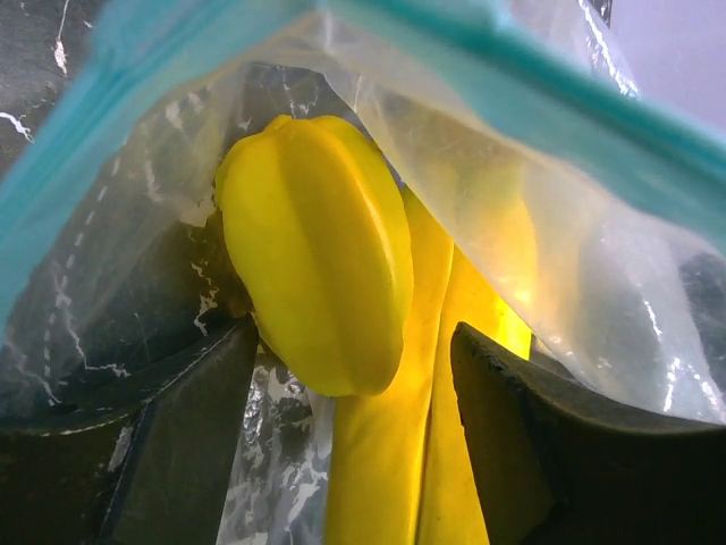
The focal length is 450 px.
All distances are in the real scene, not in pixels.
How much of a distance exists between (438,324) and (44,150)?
0.409ft

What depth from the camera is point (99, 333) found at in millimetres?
115

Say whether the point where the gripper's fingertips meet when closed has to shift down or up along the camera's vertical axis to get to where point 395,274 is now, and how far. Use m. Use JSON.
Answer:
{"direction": "up", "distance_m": 0.019}

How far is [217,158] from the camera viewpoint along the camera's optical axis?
0.447 ft

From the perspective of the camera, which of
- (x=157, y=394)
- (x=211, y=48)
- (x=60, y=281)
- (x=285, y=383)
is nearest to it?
(x=157, y=394)

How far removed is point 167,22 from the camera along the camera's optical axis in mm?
119

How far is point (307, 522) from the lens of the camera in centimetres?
18.9

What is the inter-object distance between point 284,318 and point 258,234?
0.081 ft

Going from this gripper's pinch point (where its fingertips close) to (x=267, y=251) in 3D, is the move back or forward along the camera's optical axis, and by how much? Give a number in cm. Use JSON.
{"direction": "back", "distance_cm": 2.6}

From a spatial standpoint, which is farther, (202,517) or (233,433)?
(233,433)

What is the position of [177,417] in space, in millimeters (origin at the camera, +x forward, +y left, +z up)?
(87, 35, -28)

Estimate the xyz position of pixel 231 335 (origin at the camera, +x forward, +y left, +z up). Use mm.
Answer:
(126, 35, -17)

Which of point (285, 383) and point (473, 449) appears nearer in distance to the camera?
point (473, 449)

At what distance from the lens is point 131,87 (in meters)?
0.114

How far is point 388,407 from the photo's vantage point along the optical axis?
143mm

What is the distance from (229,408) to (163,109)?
84mm

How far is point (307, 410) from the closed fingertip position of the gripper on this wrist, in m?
0.051

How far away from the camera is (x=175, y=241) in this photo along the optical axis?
12.9 centimetres

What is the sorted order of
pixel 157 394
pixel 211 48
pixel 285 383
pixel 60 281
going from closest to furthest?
1. pixel 157 394
2. pixel 60 281
3. pixel 211 48
4. pixel 285 383

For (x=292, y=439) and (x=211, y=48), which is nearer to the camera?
(x=211, y=48)

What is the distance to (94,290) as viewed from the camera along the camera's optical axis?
11.3 centimetres

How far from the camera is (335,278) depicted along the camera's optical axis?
12.2 centimetres

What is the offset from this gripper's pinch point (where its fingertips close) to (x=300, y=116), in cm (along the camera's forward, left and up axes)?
(1.0, 1.8, 7.6)

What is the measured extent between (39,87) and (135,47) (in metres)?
0.027

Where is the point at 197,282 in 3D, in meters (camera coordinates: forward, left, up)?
(0.136, 0.048, -0.002)

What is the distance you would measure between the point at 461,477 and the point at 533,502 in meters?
0.063
